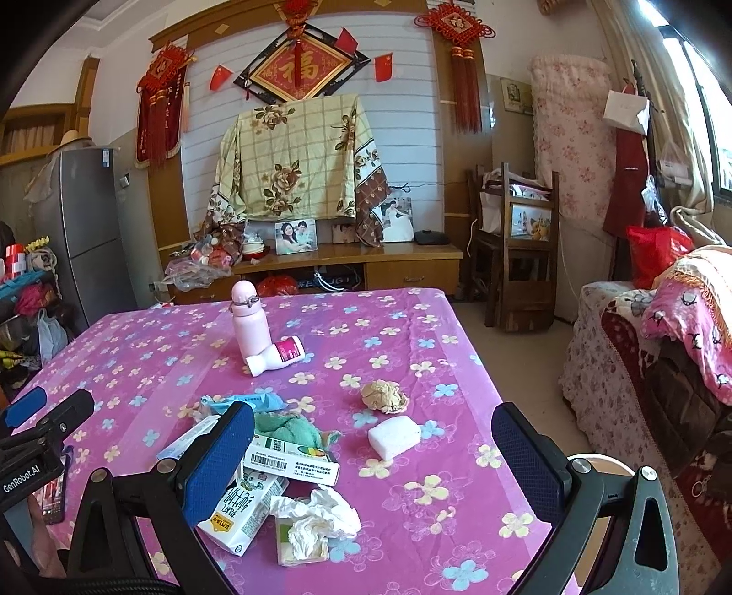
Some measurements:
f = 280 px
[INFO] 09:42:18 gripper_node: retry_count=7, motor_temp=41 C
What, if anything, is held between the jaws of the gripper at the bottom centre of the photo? Nothing; the jaws are open.
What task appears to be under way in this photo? The task appears to be picking up or sorting the assorted small items and crumpled paper on the table.
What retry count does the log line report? The log line reports a retry count of 7.
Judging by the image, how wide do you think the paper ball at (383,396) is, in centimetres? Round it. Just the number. 5
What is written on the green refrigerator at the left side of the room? The refrigerator is grey, not green.
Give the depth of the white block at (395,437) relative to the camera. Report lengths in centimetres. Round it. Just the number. 33
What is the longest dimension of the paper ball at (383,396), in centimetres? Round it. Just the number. 7
